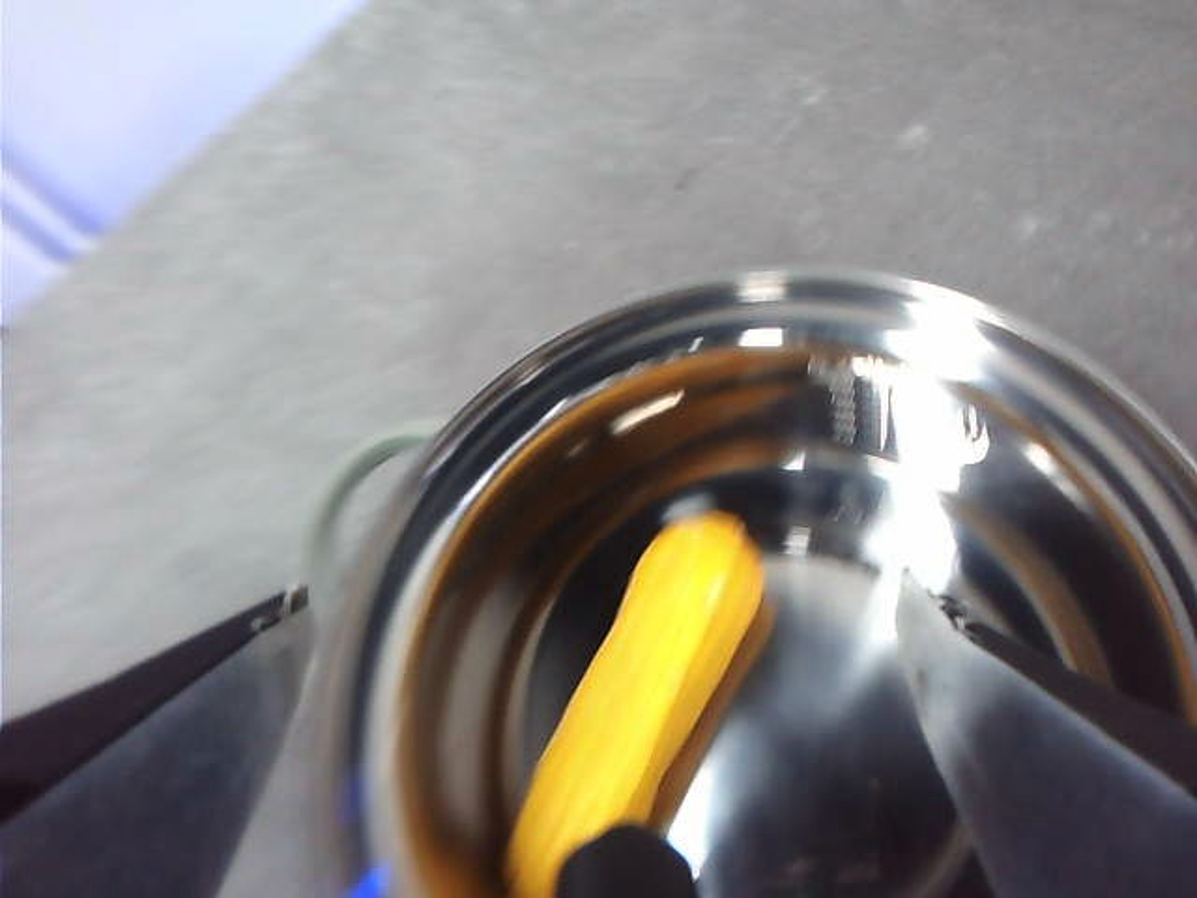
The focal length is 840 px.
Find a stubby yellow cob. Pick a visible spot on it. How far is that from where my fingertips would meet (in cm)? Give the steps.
Where the fingertips would meet: pixel (612, 609), depth ≈ 13.4 cm
Stubby yellow cob: pixel (692, 599), depth ≈ 26.8 cm
Forward = object depth - fingertip depth = 26.8 - 13.4 = 13.4 cm
Right of the fingertips ≈ 2.5 cm
Down from the fingertips ≈ 2.3 cm
Distance = √(forward² + right² + down²) = √(13.4² + 2.5² + 2.3²) = 13.8 cm
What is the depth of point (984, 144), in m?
0.426
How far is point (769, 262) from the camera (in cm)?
42.8
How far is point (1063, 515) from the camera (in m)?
0.236
